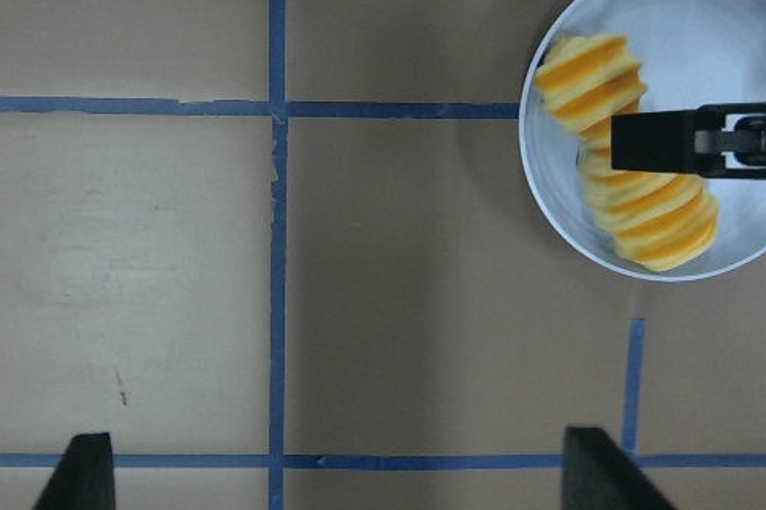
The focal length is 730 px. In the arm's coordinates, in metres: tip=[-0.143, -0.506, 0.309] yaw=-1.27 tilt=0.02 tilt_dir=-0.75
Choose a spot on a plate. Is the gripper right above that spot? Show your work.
Plate: at (716, 22)
Spot straight below the gripper: (290, 220)
Gap right in the image ≈ 0.269 m
Gap up in the image ≈ 0.119 m
Image right, in the arm's axes = (cos(yaw), sin(yaw)) = (cos(-1.27), sin(-1.27)) = (0.296, -0.955)
Image up, in the arm's axes = (-sin(yaw), cos(yaw)) = (0.955, 0.296)
Move = gap right · image right + gap up · image up = 0.269 · (0.296, -0.955) + 0.119 · (0.955, 0.296) = (0.193, -0.222) m
Target = tip + move = (-0.143, -0.506) + (0.193, -0.222) = (0.050, -0.728) m
Distance to move = √(0.193² + (-0.222)²) = 0.294 m
Lined up (within 0.02 m)? 0.294 ≥ 0.02, so no
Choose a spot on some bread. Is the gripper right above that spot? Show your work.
Bread: at (629, 197)
Spot straight below the gripper: (290, 220)
Gap right in the image ≈ 0.200 m
Gap up in the image ≈ 0.014 m
Image right, in the arm's axes = (cos(yaw), sin(yaw)) = (cos(-1.27), sin(-1.27)) = (0.296, -0.955)
Image up, in the arm's axes = (-sin(yaw), cos(yaw)) = (0.955, 0.296)
Move = gap right · image right + gap up · image up = 0.200 · (0.296, -0.955) + 0.014 · (0.955, 0.296) = (0.073, -0.187) m
Target = tip + move = (-0.143, -0.506) + (0.073, -0.187) = (-0.070, -0.693) m
Distance to move = √(0.073² + (-0.187)²) = 0.201 m
Lined up (within 0.02 m)? 0.201 ≥ 0.02, so no
